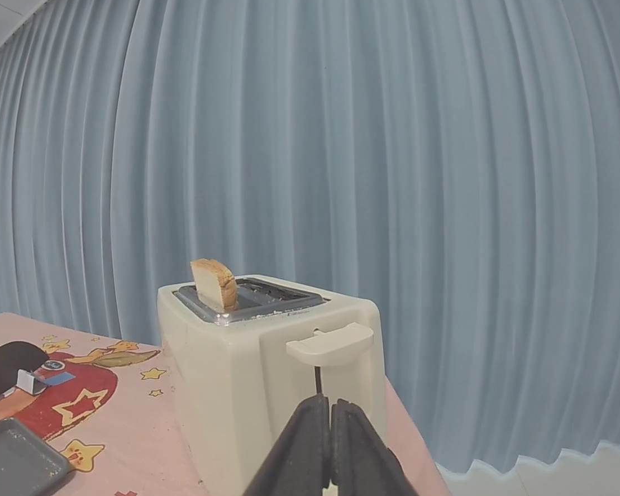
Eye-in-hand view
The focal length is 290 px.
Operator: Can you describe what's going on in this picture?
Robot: A cream toaster with a slice of bread sticking out of it sits on a pink patterned tablecloth in front of a blue-grey curtain, with a dark gripper reaching in from below.
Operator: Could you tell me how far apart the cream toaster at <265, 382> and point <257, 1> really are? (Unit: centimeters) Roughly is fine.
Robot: ~134 cm
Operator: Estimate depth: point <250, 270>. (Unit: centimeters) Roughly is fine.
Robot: Point <250, 270> sits about 99 cm away.
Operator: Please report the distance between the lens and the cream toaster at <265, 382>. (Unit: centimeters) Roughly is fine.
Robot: About 14 cm.
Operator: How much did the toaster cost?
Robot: Can't tell from the photo.
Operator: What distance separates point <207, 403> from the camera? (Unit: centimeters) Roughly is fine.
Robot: Roughly 16 cm from the viewpoint.
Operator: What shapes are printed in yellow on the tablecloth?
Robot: Stars.
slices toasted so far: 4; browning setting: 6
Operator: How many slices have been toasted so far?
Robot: So far, 4 slices have been toasted.
